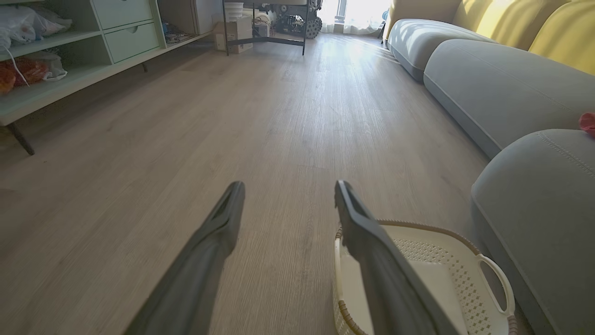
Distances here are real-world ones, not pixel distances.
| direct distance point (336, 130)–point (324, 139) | 11.5cm |
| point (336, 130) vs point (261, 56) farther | point (261, 56) |
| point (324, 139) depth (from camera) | 103.3cm |
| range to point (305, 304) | 48.9cm |
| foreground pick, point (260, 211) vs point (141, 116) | point (260, 211) |
